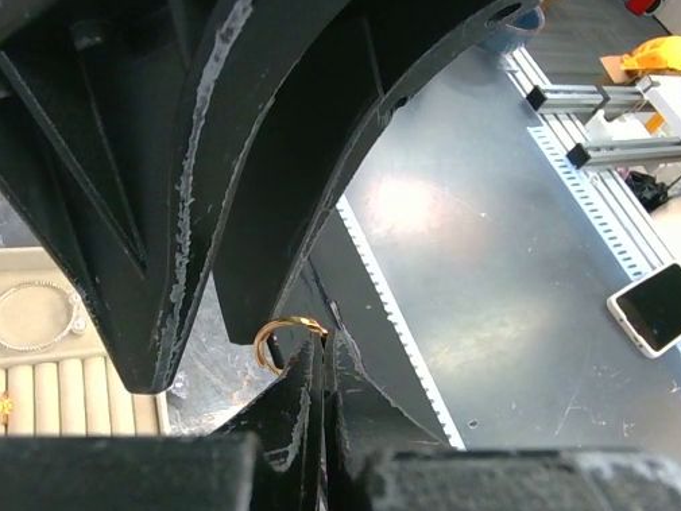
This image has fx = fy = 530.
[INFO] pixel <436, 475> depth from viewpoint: 3.3 cm
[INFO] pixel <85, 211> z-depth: 11.6 cm
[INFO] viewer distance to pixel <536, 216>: 65.1 cm
